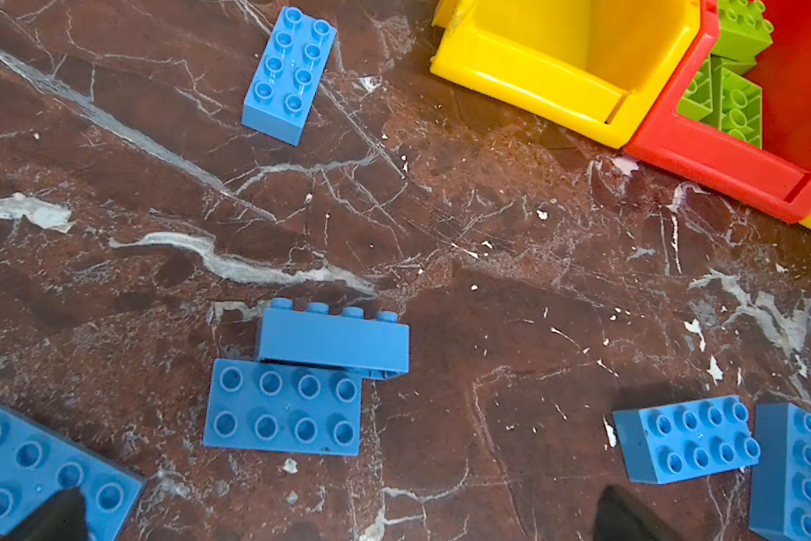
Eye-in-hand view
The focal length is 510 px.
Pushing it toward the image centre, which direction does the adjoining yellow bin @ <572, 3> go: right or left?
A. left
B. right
A

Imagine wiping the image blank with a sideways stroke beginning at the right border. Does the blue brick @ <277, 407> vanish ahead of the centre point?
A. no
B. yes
A

